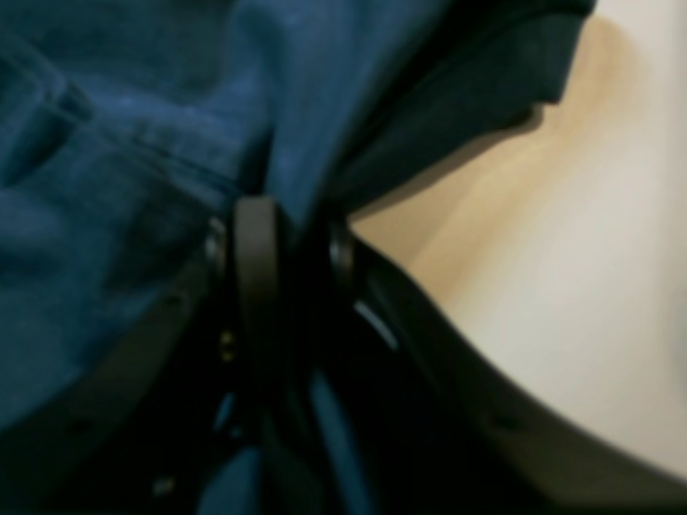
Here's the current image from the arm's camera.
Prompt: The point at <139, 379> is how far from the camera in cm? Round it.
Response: 6

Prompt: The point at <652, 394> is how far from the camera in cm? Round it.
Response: 10

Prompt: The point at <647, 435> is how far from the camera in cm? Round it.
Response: 10

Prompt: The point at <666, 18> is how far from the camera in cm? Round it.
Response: 12

